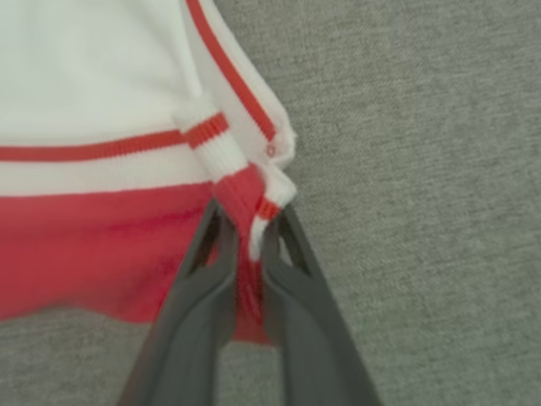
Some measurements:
Please report the distance between the lens and the point at (412, 294). (Unit: centimetres)
Answer: approx. 12 centimeters
Tell me how far into the scene the point at (434, 210) sits, measured from the camera. (Unit: centimetres)
Answer: approx. 12 centimeters
Find the depth of the point at (411, 34). (Unit: centimetres)
Answer: approx. 13 centimeters
What distance separates the point at (330, 119) from the camera, in centimetres?
Answer: approx. 13 centimeters
For this image, determine the depth of the point at (107, 284). (Unit: centimetres)
Answer: approx. 11 centimeters
